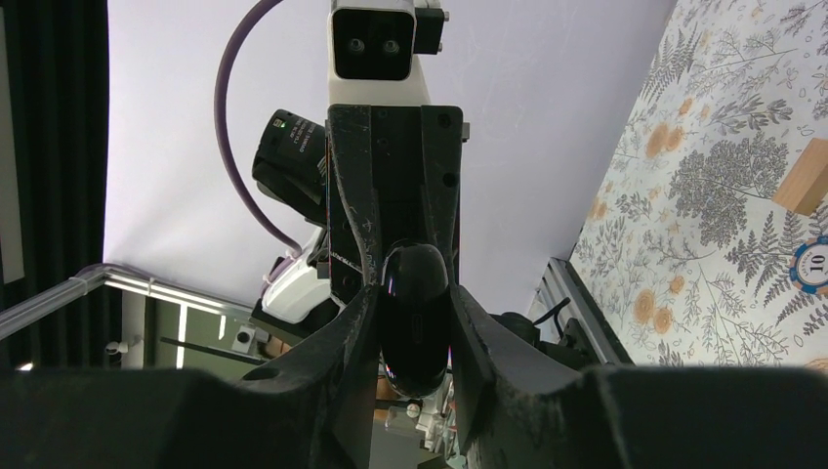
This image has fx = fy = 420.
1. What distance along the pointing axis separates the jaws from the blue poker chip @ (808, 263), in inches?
3.5 inches
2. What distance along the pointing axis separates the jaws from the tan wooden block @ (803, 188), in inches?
5.3 inches
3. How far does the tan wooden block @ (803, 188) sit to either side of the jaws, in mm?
right 271 millimetres
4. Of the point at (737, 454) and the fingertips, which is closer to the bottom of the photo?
the point at (737, 454)
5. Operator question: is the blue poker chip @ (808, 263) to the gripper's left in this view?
no
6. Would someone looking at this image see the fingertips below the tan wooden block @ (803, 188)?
yes
